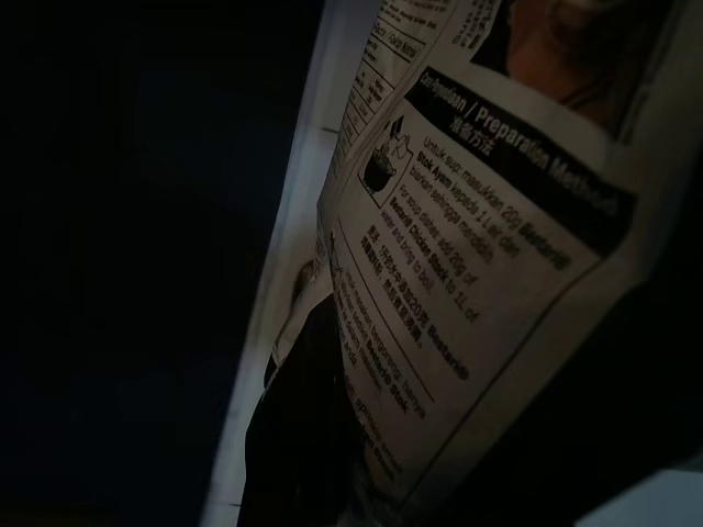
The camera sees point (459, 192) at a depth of 6.9 centimeters.
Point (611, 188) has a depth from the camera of 6.5 centimeters.
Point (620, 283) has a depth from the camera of 6.1 centimeters.
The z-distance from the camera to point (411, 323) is 6.8 centimeters.
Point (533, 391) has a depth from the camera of 6.9 centimeters.
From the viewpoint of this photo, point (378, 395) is 7.0 centimeters away.
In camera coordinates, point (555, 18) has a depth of 7.8 centimeters.
